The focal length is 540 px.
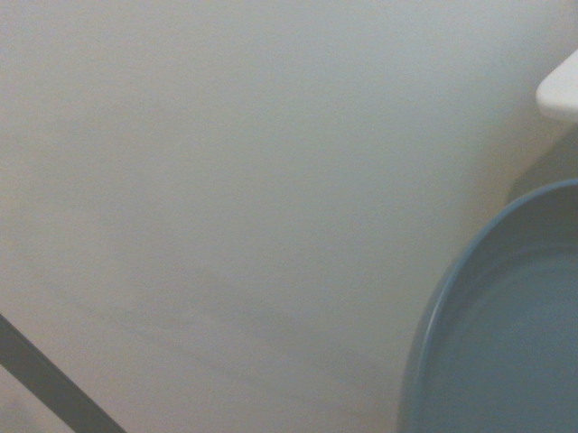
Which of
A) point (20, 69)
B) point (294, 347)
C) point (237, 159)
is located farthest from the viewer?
point (294, 347)

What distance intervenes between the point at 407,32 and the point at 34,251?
48.4 centimetres

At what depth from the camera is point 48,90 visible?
51.9 centimetres

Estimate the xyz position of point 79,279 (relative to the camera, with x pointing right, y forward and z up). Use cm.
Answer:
(-21.9, 58.4, -6.0)

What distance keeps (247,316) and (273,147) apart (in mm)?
214

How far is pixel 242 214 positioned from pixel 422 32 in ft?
1.01

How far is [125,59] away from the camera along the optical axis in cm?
53.7

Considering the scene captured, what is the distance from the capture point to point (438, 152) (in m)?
0.73

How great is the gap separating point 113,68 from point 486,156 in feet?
1.65

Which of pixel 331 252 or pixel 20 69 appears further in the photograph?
pixel 331 252

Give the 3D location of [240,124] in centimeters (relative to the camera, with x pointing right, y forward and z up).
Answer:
(-5.0, 60.4, 11.0)

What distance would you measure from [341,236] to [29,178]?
14.48 inches

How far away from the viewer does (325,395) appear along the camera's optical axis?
2.534 feet

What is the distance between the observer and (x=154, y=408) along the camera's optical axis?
0.67 metres

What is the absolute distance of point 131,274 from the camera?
0.61 meters

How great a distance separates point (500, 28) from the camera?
70.8 cm

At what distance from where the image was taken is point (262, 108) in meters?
0.61

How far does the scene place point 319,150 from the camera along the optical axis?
0.65 m

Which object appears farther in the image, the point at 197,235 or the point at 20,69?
the point at 197,235

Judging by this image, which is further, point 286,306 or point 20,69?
point 286,306

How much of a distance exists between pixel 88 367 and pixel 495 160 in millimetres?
593

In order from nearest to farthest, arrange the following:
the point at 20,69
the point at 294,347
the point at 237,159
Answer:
the point at 20,69 → the point at 237,159 → the point at 294,347

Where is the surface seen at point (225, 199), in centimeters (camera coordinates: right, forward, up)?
(-7.0, 62.4, 2.7)
